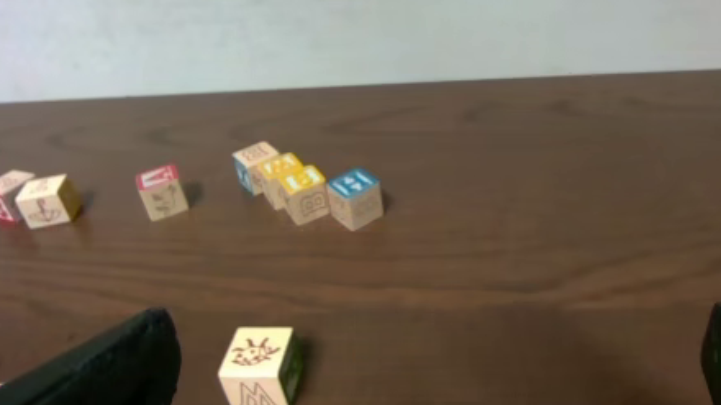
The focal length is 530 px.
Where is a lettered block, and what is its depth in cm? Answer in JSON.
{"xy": [356, 194], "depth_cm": 37.9}
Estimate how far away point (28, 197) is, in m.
0.404
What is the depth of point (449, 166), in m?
0.460
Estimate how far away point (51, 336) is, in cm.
32.4
